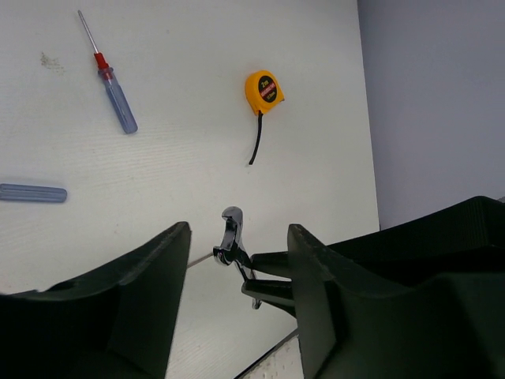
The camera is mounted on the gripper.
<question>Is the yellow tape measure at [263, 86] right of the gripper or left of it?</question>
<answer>right</answer>
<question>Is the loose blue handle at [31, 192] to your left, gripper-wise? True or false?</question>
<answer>true</answer>
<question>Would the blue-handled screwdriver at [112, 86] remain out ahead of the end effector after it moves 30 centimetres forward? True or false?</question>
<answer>false</answer>
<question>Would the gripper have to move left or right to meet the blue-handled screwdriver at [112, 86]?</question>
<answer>left</answer>
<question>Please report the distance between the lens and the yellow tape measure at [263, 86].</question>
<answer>~44.7 centimetres</answer>
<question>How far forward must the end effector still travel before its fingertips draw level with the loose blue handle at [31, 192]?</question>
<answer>~9.2 centimetres</answer>
